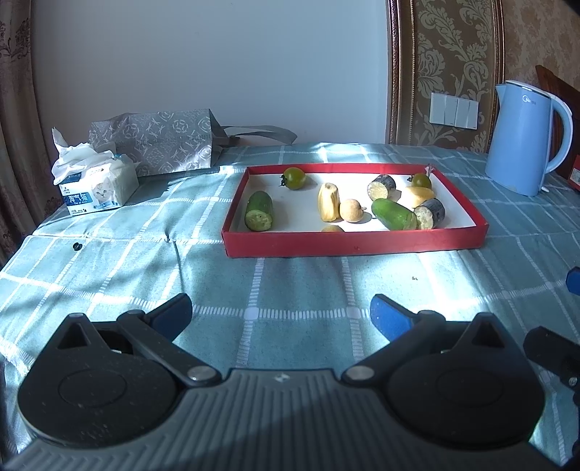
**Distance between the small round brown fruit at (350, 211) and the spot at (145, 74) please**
0.760m

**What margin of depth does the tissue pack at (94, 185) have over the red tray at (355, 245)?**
0.103m

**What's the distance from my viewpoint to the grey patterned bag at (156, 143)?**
0.479m

